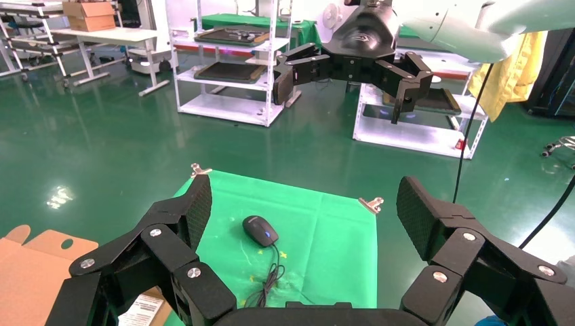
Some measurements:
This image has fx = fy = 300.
**Give the pixel coordinates of the mouse.**
(260,229)

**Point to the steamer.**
No steamer in view.

**Would you say point (304,164) lies more than 5 feet from where the camera is? (yes/no)**
Yes.

